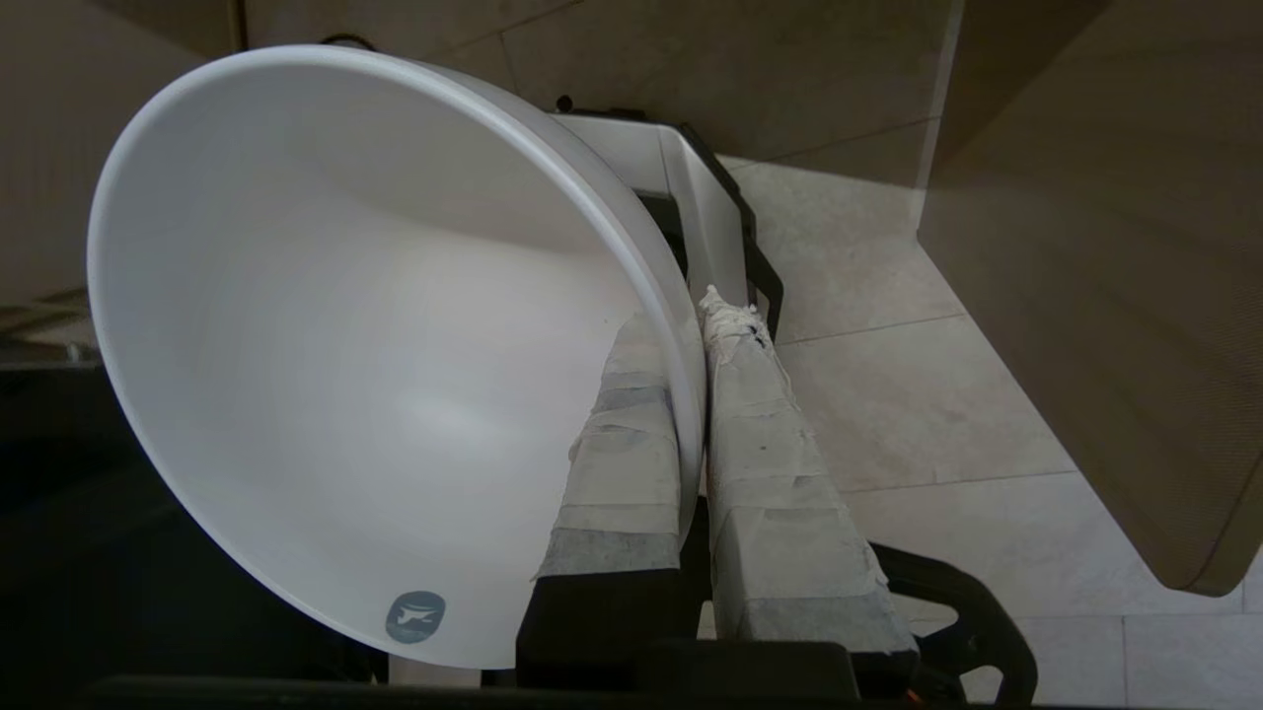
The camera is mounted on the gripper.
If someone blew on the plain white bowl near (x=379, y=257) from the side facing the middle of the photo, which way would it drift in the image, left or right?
Left
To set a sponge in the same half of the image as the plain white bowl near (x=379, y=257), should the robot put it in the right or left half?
Left
